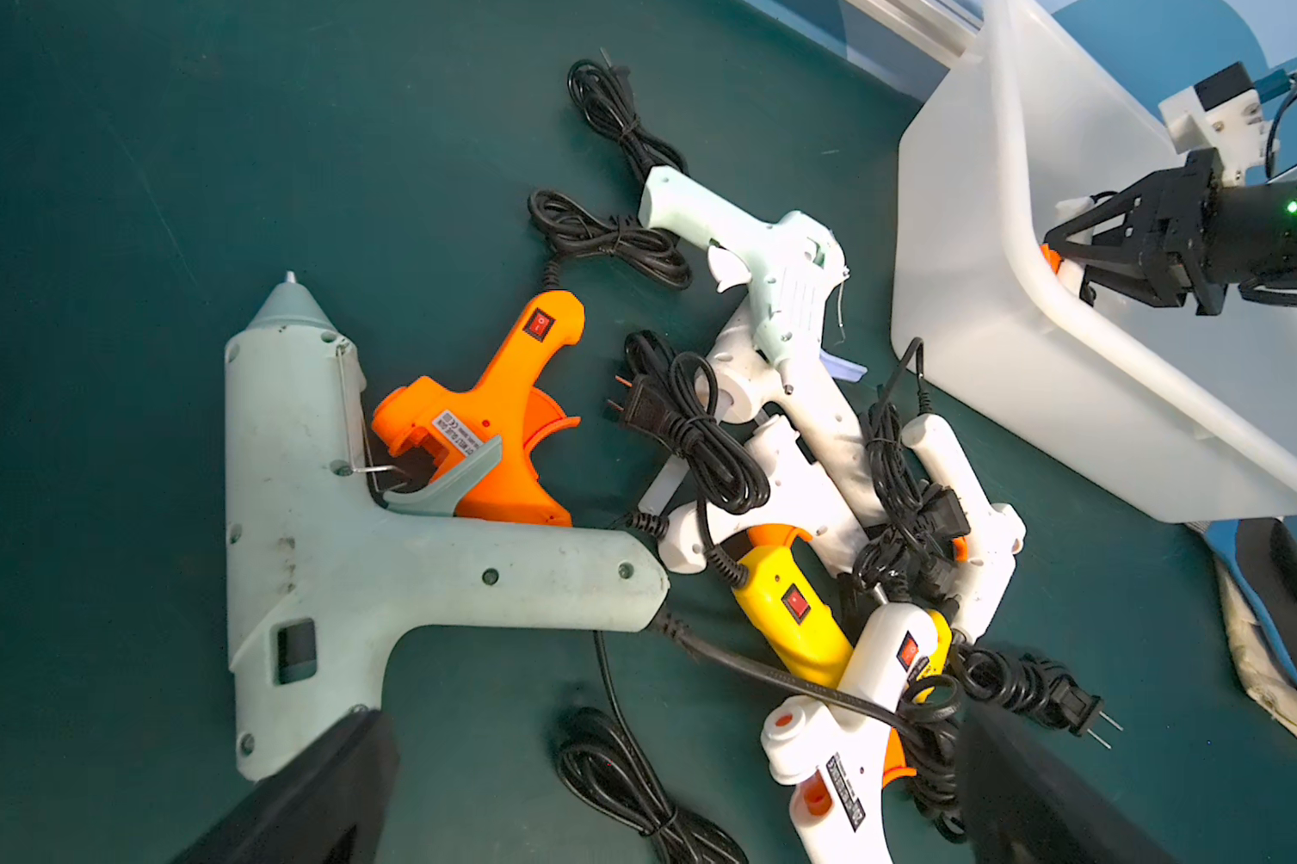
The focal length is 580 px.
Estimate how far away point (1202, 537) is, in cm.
48.5
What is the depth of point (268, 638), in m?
0.170
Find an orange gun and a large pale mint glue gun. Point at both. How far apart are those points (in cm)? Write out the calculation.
Orange gun: pixel (427, 417), depth ≈ 22.7 cm
Large pale mint glue gun: pixel (346, 571), depth ≈ 18.2 cm
Gap across the image ≈ 4.2 cm
Depth gap = 22.7 - 18.2 = 4.5 cm
Total distance = √(gap across the image² + depth gap²) = √(4.2² + 4.5²) = 6.2 cm
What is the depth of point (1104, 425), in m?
0.385
